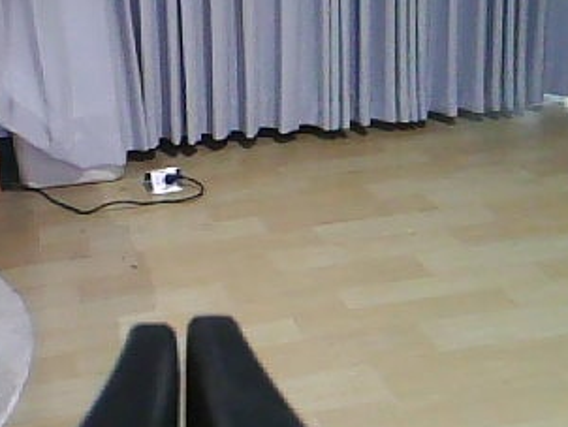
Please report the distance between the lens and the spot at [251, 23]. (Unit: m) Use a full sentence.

Seen from the camera, the spot at [251, 23] lies at a depth of 3.08 m.

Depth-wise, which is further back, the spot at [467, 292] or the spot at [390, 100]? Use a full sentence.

From the camera's viewpoint, the farther of the spot at [467, 292] and the spot at [390, 100] is the spot at [390, 100].

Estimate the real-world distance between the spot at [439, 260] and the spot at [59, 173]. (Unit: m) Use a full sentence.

The vector from the spot at [439, 260] to the spot at [59, 173] has a length of 1.23 m.

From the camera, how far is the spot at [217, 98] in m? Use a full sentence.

Judging by eye, the spot at [217, 98] is 3.13 m from the camera.

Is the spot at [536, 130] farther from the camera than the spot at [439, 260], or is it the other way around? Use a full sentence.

Of the spot at [536, 130] and the spot at [439, 260], the more distant from the viewpoint is the spot at [536, 130].

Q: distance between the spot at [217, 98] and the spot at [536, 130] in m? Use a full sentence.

A string stretched from the spot at [217, 98] to the spot at [536, 130] would measure 1.10 m.

